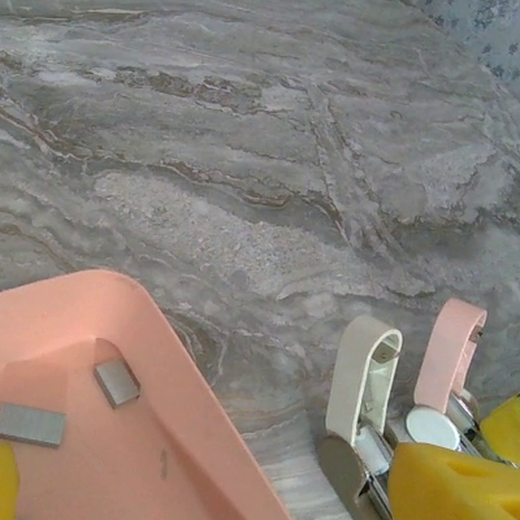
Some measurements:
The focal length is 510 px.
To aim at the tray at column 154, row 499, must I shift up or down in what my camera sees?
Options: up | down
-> down
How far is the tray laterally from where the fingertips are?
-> 1.9 cm to the left
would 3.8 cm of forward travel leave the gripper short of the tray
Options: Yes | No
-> Yes
